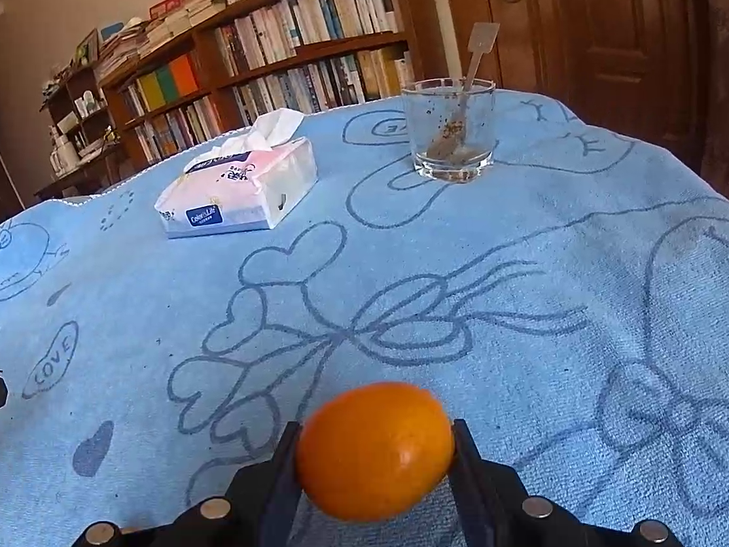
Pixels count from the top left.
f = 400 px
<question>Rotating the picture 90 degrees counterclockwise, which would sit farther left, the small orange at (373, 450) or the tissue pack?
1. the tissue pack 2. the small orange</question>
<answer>1. the tissue pack</answer>
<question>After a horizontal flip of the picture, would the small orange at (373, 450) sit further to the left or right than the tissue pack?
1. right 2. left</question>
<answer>2. left</answer>
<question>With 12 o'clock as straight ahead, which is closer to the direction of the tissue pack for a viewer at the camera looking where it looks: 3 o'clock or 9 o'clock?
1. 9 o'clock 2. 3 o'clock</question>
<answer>1. 9 o'clock</answer>
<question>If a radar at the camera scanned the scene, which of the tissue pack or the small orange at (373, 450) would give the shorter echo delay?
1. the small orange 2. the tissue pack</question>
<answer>1. the small orange</answer>
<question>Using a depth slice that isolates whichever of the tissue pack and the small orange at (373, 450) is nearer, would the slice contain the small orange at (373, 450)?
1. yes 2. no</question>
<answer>1. yes</answer>
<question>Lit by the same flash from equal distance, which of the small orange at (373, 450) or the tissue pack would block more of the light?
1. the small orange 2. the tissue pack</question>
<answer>2. the tissue pack</answer>
